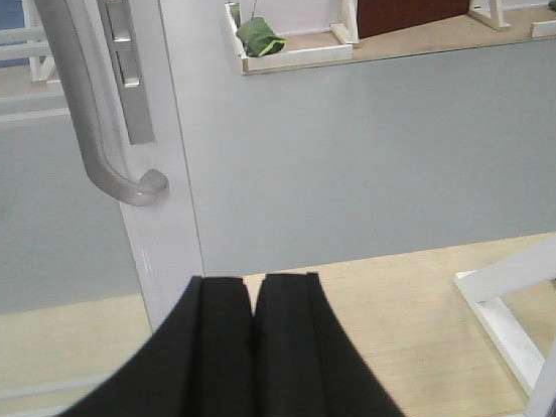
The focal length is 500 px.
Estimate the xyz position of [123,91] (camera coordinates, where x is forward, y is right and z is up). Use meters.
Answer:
(0.429, -0.137, 0.104)

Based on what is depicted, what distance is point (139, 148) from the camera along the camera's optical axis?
465 millimetres

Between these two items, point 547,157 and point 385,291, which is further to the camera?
point 547,157

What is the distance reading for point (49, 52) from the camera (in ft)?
1.392

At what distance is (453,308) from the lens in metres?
1.262

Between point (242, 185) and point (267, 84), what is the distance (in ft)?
3.083

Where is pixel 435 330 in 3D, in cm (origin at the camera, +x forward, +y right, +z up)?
(121.2, 37.0, -28.8)

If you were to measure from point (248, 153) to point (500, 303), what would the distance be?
1101mm

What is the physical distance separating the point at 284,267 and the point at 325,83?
1339mm

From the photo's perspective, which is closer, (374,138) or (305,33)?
(374,138)

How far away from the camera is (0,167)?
0.484 metres

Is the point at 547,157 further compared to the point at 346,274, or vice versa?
the point at 547,157

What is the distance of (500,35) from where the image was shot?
2.811m

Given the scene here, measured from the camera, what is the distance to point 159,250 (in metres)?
0.545

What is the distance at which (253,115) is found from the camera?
7.451 ft

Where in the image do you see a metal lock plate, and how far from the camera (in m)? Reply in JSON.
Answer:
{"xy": [124, 53], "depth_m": 0.410}

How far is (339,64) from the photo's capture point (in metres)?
2.691

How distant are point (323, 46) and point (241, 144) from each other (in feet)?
3.415
